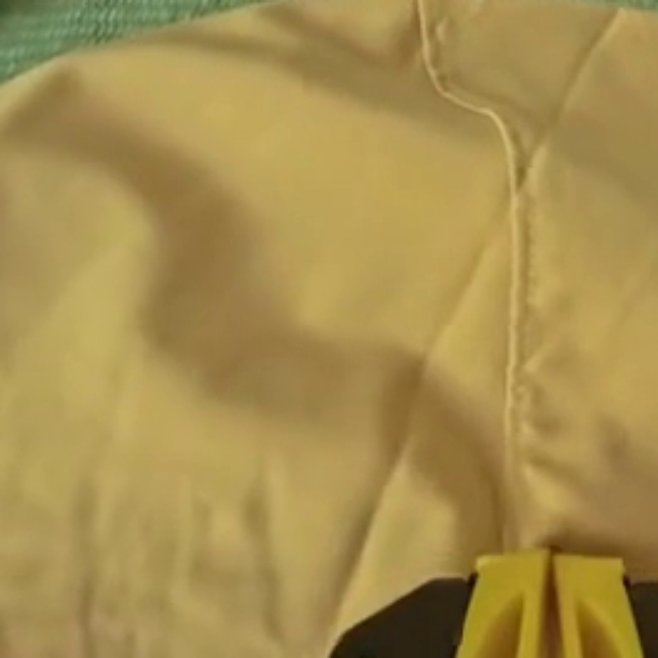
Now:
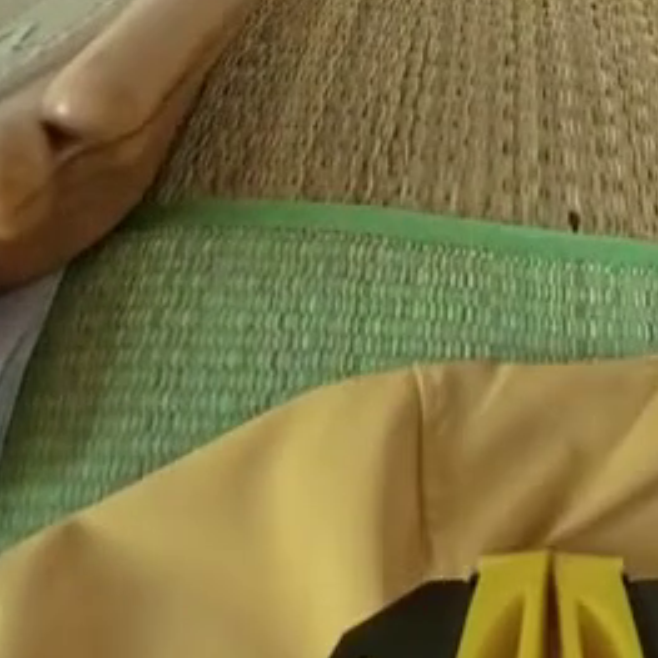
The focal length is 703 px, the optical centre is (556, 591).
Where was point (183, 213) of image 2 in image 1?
out of view
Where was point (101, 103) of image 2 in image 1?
out of view
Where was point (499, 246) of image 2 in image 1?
out of view
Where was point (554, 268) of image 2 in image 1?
out of view
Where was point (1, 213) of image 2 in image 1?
out of view
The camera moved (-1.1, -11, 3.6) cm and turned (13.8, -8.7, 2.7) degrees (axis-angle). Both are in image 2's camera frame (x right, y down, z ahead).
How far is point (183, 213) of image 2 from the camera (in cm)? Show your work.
Match in image 1: out of view, so can't triangulate
Depth ~ 20.7 cm
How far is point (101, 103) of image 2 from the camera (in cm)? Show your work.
Match in image 1: out of view, so can't triangulate
Depth ~ 14.0 cm
